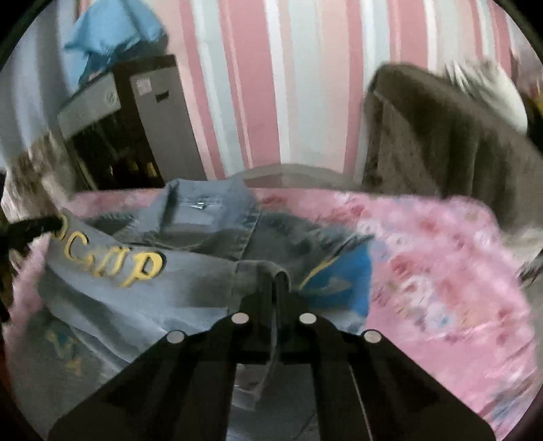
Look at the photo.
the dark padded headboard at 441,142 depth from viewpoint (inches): 10
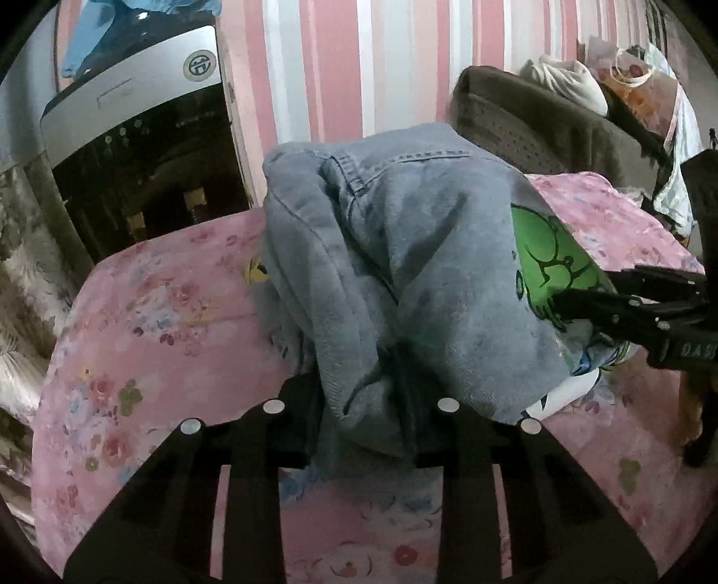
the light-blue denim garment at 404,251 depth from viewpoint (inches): 5
